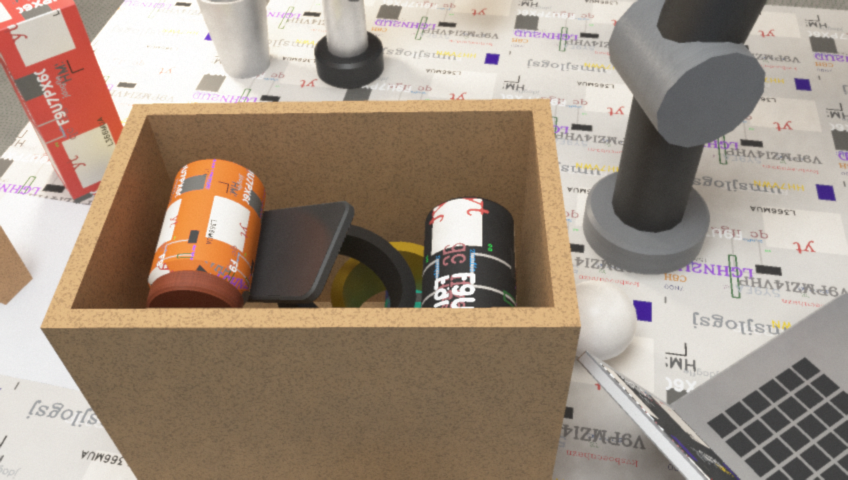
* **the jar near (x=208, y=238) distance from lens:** 51 cm
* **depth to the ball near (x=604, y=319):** 64 cm
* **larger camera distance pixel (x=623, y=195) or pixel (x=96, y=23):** pixel (x=96, y=23)
